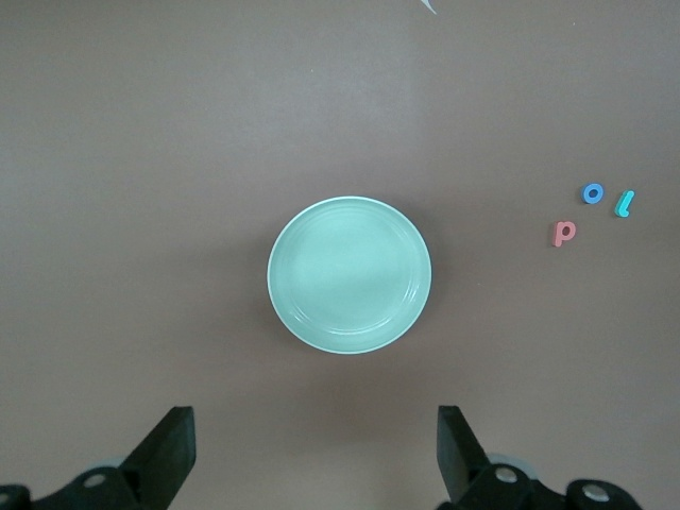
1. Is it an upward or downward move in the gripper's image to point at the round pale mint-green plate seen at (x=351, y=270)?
up
